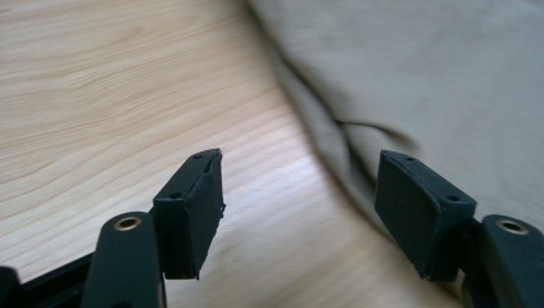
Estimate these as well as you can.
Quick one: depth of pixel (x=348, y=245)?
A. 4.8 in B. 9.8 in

A

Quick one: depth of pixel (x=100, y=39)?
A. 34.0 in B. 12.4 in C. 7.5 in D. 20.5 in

C

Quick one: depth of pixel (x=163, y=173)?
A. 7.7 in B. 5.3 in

B

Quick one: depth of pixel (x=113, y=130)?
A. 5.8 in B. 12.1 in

A

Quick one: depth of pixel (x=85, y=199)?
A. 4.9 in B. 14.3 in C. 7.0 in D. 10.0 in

A

